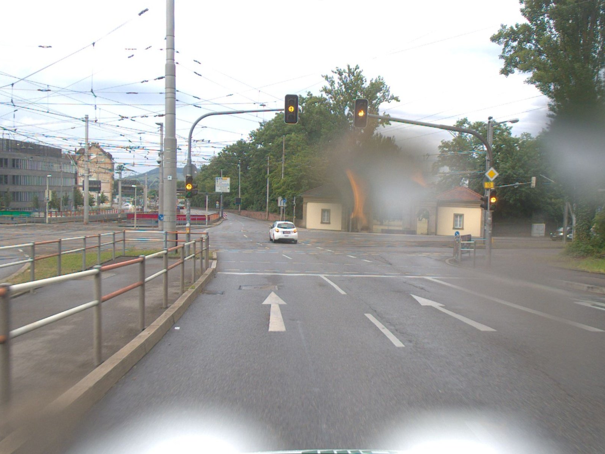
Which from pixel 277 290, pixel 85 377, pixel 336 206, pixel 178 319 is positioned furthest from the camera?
pixel 336 206

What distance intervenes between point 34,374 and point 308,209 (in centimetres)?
7173

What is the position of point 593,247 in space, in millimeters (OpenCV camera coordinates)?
(14045, 967, 29089)

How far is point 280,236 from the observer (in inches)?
1648

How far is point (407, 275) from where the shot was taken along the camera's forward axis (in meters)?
20.2

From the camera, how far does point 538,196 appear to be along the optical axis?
230ft

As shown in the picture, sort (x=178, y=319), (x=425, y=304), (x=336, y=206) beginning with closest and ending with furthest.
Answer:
(x=178, y=319) < (x=425, y=304) < (x=336, y=206)

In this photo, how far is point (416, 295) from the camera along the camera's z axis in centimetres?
1433

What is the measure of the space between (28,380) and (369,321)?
19.5 ft

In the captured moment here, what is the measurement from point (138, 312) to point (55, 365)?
3790mm

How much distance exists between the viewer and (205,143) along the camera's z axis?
33.4m

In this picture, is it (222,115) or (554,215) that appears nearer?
(222,115)

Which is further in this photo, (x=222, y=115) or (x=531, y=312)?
(x=222, y=115)

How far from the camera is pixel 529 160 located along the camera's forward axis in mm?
71001

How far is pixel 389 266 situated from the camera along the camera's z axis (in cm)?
2579

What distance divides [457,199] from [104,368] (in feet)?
226

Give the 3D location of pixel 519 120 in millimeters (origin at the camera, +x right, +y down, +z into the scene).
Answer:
(15644, -7302, 43580)

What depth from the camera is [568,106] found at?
1094 inches

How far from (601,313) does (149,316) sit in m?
8.32

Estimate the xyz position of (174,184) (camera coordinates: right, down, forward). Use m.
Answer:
(-5.11, -1.62, 24.62)

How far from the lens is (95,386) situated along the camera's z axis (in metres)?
5.40

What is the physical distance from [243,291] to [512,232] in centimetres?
6593

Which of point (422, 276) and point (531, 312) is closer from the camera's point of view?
point (531, 312)
